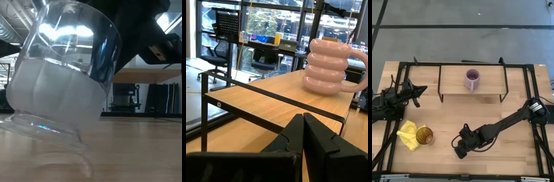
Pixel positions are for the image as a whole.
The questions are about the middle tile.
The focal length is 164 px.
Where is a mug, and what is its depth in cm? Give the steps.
Position in the image: (337, 68)
Edge pixels: (334, 94), (344, 44)
Size in pixels = sqrt((344 - 334)**2 + (94 - 44)**2) = 51 px
True size ~ 9.7 cm
Distance from the camera = focal length * true size / size in pixels = 164 * 9.7 / 51 = 31.2 cm
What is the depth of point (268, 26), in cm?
317.4
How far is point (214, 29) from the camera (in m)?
2.005
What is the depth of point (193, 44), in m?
3.386
